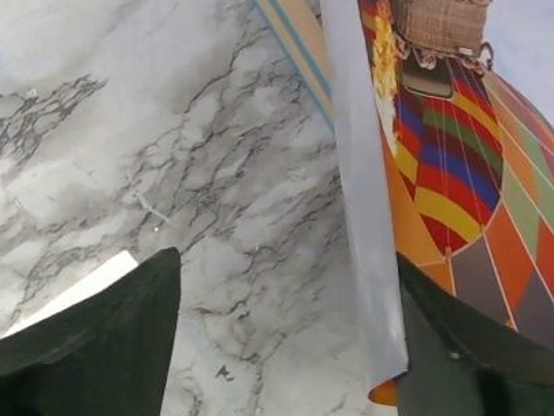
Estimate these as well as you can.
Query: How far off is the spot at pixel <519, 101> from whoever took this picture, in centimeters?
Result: 32.2 centimeters
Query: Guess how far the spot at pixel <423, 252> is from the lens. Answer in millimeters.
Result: 275 millimeters
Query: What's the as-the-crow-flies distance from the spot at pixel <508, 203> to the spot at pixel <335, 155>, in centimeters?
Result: 10.5 centimeters
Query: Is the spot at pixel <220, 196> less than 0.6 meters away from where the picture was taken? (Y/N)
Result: Y
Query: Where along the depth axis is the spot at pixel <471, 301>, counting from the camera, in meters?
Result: 0.287 meters
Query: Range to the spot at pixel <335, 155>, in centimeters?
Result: 31.0 centimeters
